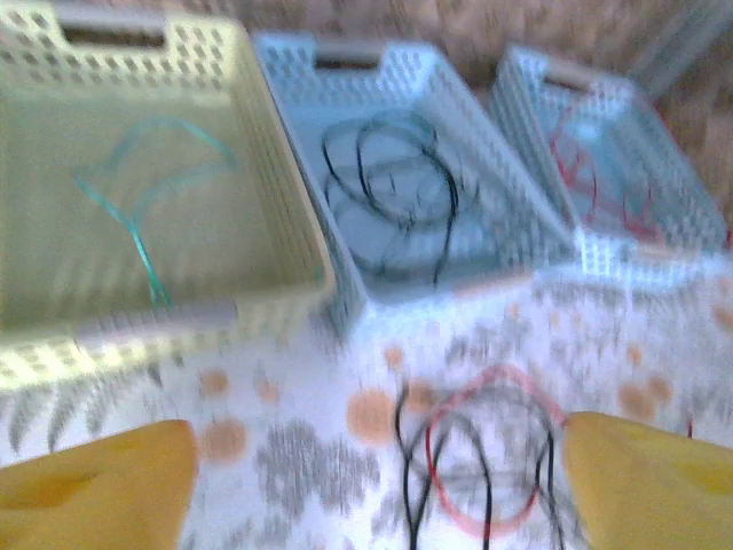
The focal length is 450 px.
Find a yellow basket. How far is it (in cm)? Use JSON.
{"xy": [235, 240], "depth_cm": 36.8}
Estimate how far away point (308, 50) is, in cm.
42.7
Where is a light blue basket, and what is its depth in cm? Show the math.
Position in the image: (645, 174)
Endpoints: (557, 60), (663, 290)
Size in pixels = √((663 - 557)² + (290 - 60)²) = 253 px
Real size ≈ 31.3 cm
Distance from the camera = focal length · real size / size in pixels = 450 · 31.3 / 253 = 55.7 cm
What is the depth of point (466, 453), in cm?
33.7
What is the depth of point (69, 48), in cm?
36.7
